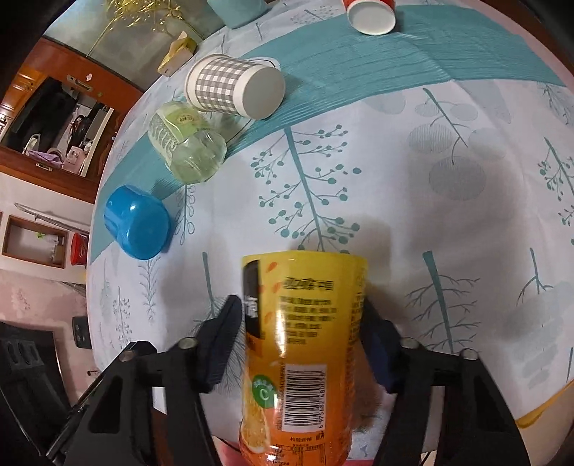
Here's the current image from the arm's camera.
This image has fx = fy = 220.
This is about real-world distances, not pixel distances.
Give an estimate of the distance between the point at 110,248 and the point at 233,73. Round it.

18 in

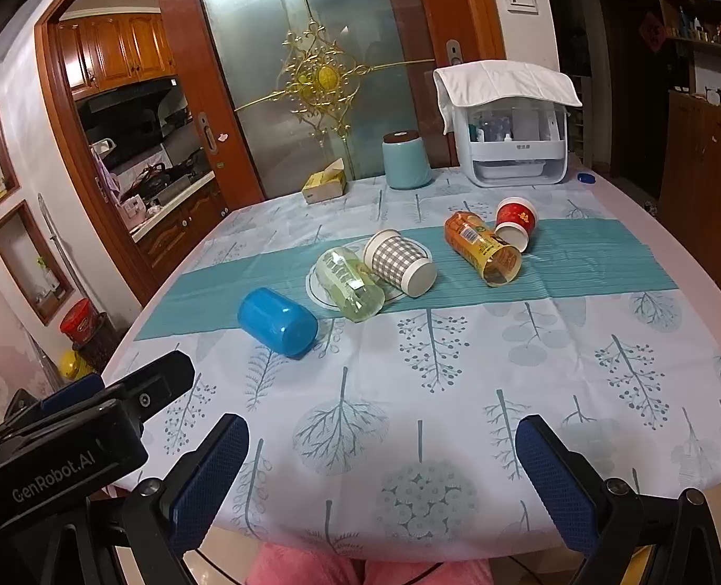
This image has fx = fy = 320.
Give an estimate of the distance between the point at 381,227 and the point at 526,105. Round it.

21 in

